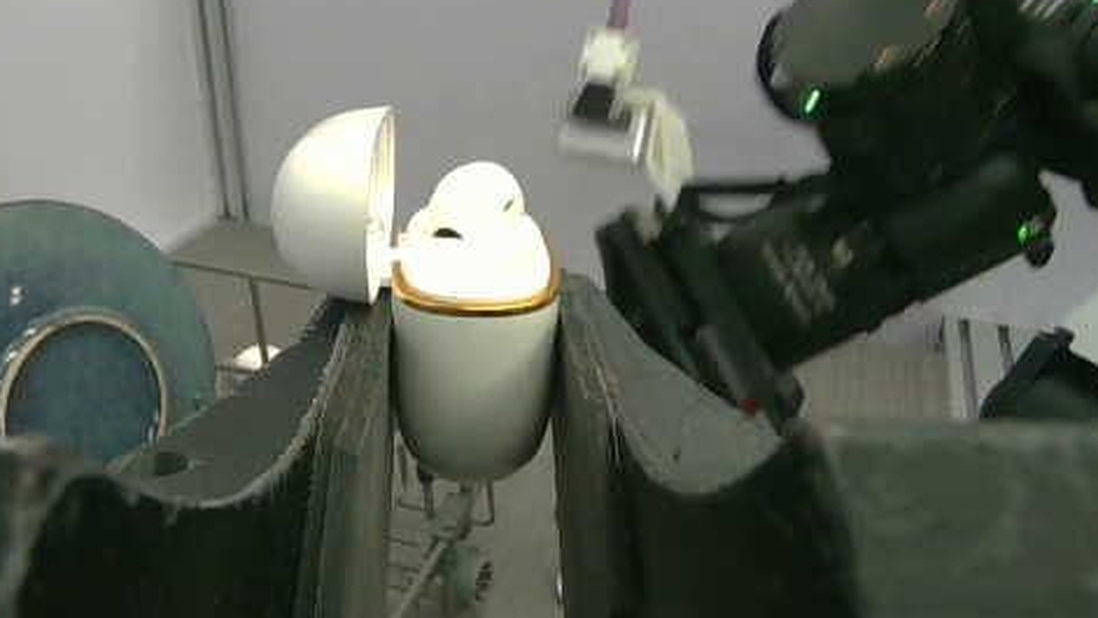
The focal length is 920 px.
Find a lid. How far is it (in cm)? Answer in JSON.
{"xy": [332, 201], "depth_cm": 11.3}
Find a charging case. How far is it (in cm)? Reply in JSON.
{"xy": [476, 383], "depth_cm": 11.5}
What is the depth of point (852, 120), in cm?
27.3
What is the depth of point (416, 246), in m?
0.120
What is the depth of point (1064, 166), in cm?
31.2
